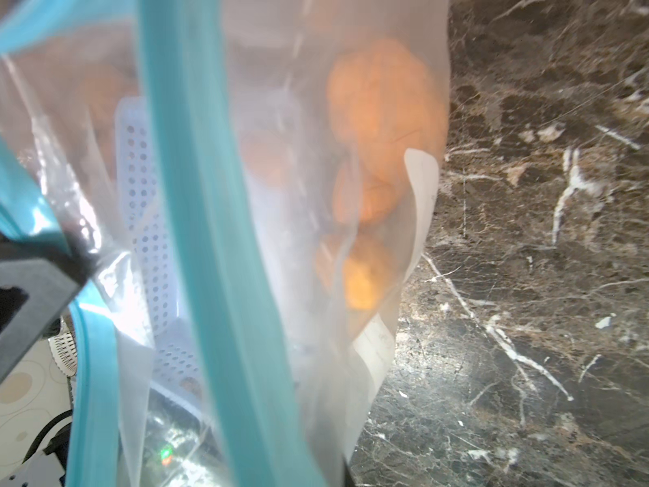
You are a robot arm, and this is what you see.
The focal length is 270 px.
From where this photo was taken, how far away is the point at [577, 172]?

approximately 23.0 cm

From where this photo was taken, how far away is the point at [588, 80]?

approximately 22.0 cm

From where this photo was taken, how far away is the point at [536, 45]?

approximately 22.8 cm

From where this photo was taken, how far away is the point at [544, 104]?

approximately 23.1 cm

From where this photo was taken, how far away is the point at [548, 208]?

approximately 23.9 cm

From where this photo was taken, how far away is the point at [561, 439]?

approximately 25.7 cm

